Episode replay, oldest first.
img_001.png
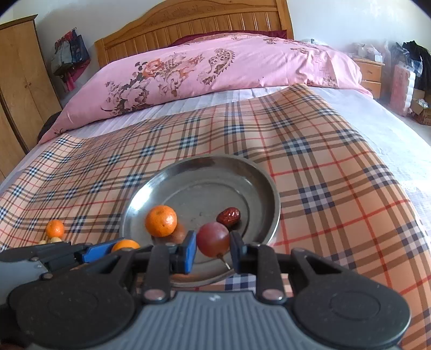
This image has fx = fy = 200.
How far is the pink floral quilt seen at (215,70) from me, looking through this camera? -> Approximately 0.689 metres.
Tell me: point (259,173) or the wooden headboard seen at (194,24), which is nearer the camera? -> Point (259,173).
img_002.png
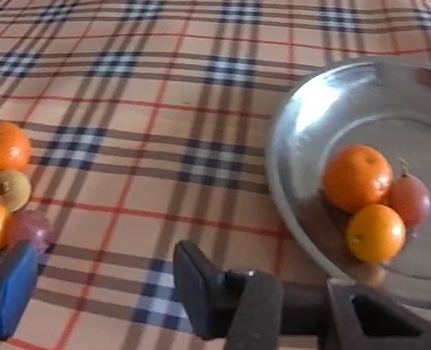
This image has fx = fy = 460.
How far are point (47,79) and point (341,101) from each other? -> Approximately 0.242 metres.
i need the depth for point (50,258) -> Approximately 0.251 metres.
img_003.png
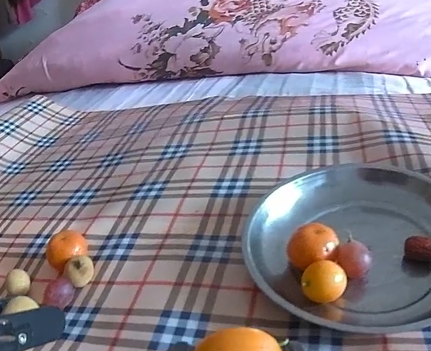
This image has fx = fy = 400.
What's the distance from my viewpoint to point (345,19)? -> Approximately 0.843 metres.
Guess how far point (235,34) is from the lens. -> Approximately 0.864 metres.
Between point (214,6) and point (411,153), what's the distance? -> Approximately 0.642 metres.
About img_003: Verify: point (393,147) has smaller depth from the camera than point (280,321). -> No.
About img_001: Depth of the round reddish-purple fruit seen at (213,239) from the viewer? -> Approximately 0.131 metres.
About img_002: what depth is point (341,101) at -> Approximately 0.327 metres.
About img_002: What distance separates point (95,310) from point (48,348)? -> Approximately 0.033 metres.
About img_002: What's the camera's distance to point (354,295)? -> Approximately 0.087 metres.
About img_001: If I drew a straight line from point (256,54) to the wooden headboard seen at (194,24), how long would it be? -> Approximately 1.214 metres.
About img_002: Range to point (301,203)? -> Approximately 0.275 metres.
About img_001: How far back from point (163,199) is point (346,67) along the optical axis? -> Approximately 0.381 metres.
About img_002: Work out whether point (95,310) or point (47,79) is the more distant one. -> Point (47,79).
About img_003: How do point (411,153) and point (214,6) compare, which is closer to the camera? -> Point (411,153).
